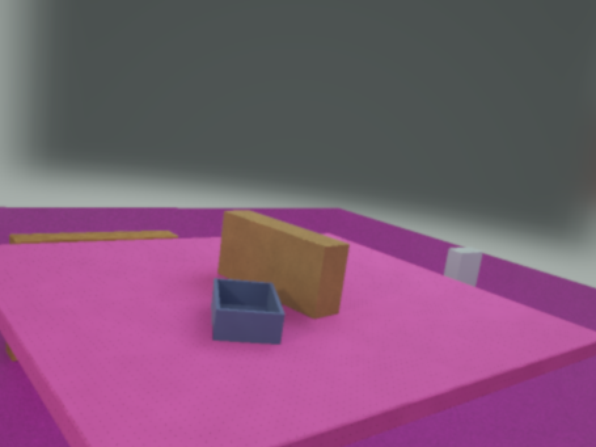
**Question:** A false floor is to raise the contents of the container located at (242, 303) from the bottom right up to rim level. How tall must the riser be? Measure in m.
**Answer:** 0.039 m

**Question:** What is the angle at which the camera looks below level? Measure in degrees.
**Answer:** 11 degrees

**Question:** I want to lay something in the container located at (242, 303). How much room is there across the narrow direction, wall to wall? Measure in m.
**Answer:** 0.082 m

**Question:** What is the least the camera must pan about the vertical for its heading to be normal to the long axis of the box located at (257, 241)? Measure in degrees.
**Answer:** 45 degrees

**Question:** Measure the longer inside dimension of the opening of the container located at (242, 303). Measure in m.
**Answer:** 0.127 m

